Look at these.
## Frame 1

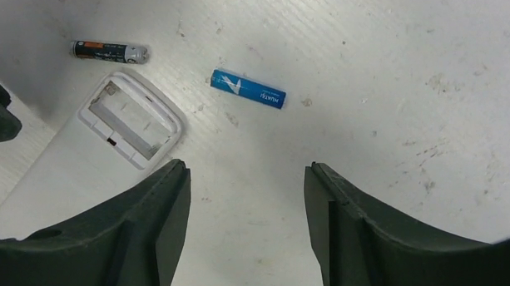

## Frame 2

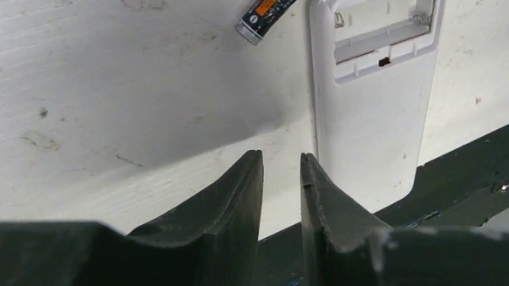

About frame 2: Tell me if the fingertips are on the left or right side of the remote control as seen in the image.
left
